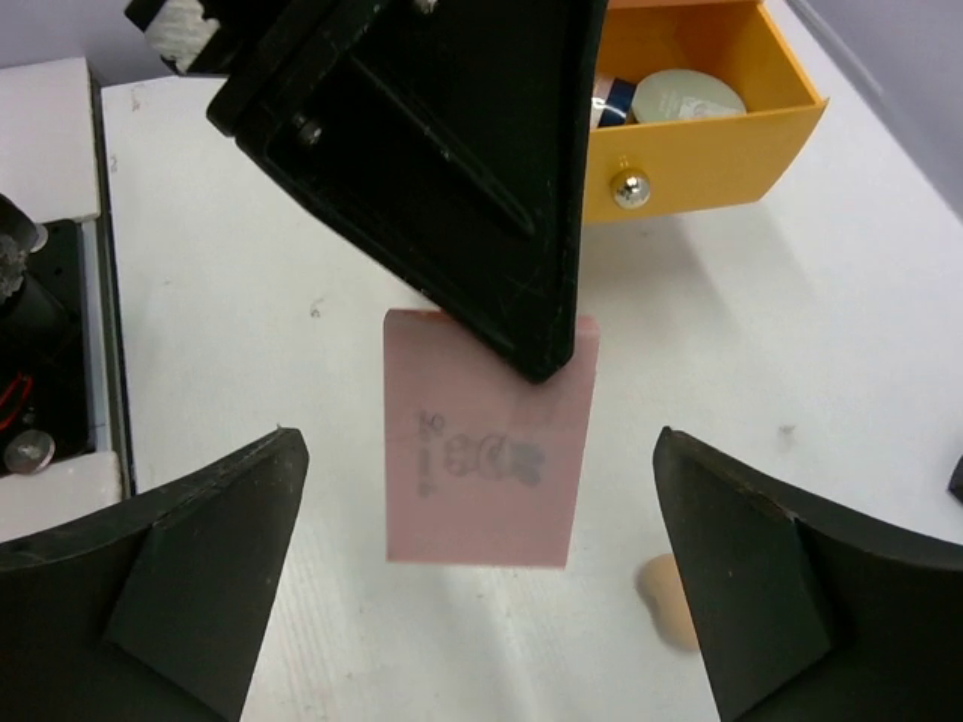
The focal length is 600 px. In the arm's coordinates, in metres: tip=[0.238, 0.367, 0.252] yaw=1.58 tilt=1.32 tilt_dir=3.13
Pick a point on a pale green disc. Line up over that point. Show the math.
Pale green disc: at (688, 98)
Spot straight below the gripper: (475, 450)
Offset right in the image: about 0.145 m
Offset up in the image: about 0.274 m
Image right, in the arm's axes = (cos(yaw), sin(yaw)) = (cos(1.58), sin(1.58)) = (-0.009, 1.000)
Image up, in the arm's axes = (-sin(yaw), cos(yaw)) = (-1.000, -0.009)
Move = offset right * image right + offset up * image up = 0.145 * (-0.009, 1.000) + 0.274 * (-1.000, -0.009) = (-0.275, 0.143) m
Target = tip + move = (0.238, 0.367) + (-0.275, 0.143) = (-0.037, 0.510) m
Length of the move = sqrt((-0.275)^2 + 0.143^2) = 0.310 m
Lined up before the move (within 0.02 m)? 0.310 >= 0.02, so no
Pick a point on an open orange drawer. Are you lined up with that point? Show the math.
Open orange drawer: at (707, 149)
Spot straight below the gripper: (475, 450)
Offset right in the image: about 0.136 m
Offset up in the image: about 0.205 m
Image right, in the arm's axes = (cos(yaw), sin(yaw)) = (cos(1.58), sin(1.58)) = (-0.009, 1.000)
Image up, in the arm's axes = (-sin(yaw), cos(yaw)) = (-1.000, -0.009)
Move = offset right * image right + offset up * image up = 0.136 * (-0.009, 1.000) + 0.205 * (-1.000, -0.009) = (-0.206, 0.134) m
Target = tip + move = (0.238, 0.367) + (-0.206, 0.134) = (0.032, 0.501) m
Length of the move = sqrt((-0.206)^2 + 0.134^2) = 0.246 m
Lined up (within 0.02 m)? 0.246 >= 0.02, so no
